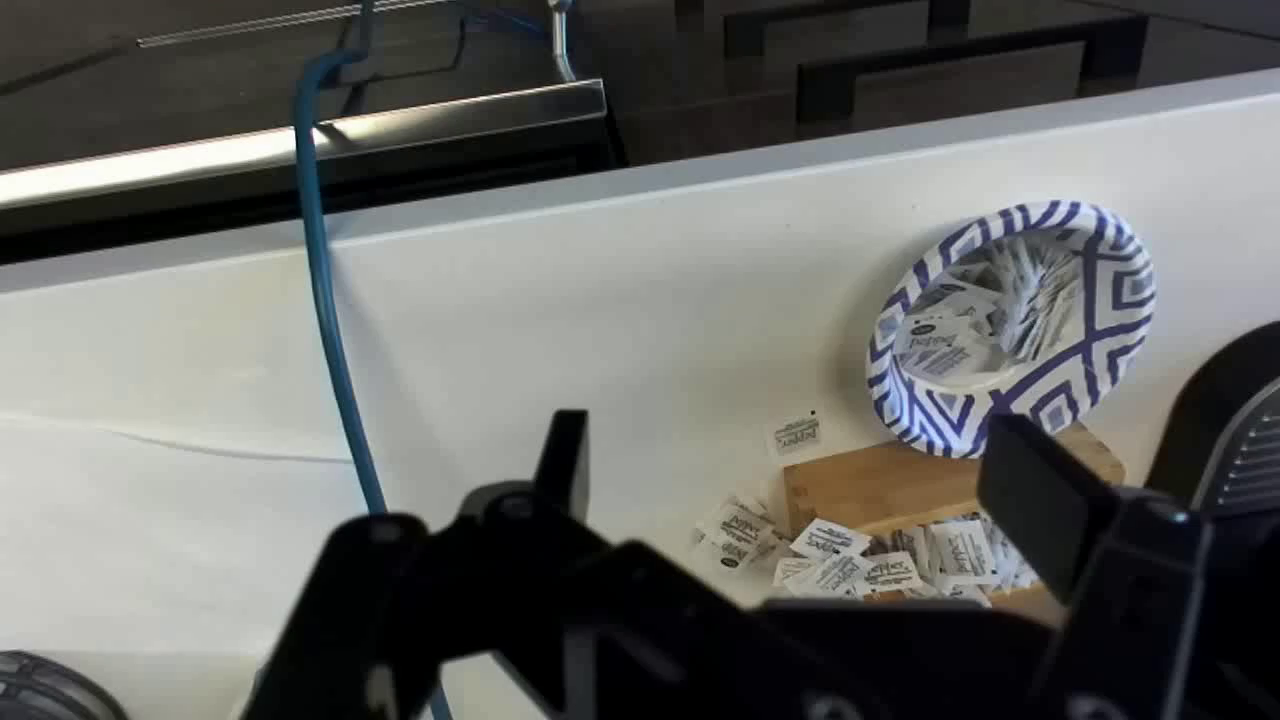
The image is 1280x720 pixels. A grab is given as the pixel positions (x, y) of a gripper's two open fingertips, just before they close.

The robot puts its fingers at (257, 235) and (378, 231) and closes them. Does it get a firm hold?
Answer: No

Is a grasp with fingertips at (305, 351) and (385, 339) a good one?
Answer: Yes

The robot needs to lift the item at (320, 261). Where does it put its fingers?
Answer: [[319, 363], [380, 355]]

